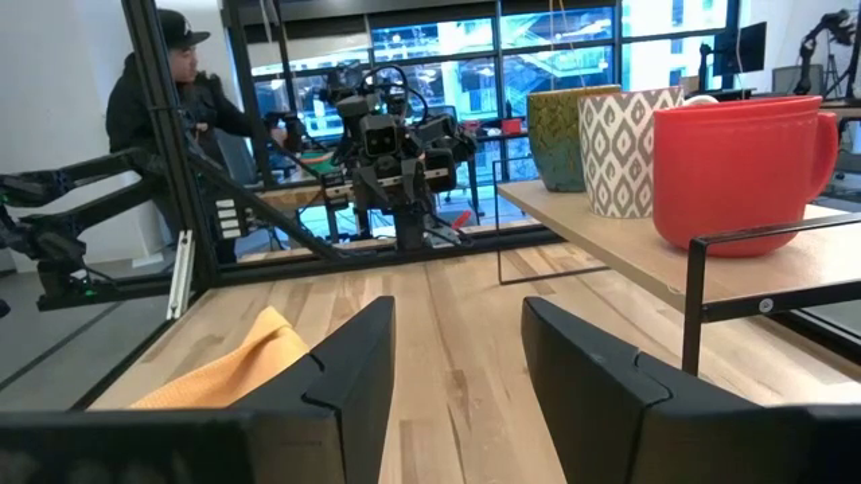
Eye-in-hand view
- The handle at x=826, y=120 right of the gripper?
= Yes
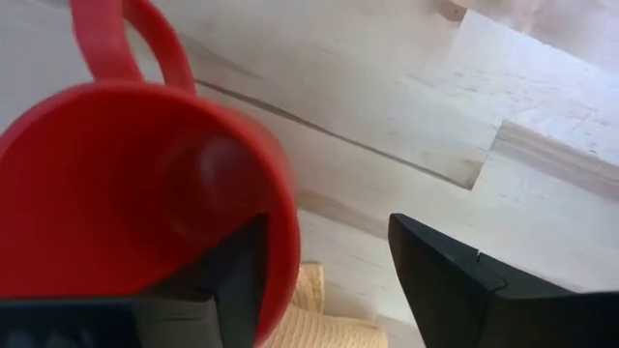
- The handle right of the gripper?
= No
